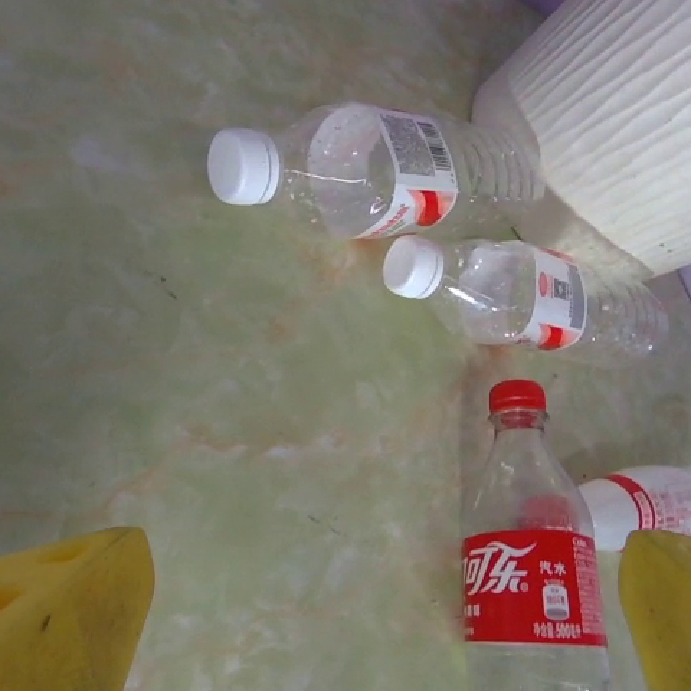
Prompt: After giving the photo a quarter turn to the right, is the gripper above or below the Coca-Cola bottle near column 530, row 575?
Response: Above.

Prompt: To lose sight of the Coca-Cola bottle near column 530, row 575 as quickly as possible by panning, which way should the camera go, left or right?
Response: Left.

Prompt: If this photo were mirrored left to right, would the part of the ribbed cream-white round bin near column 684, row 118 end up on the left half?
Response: Yes.

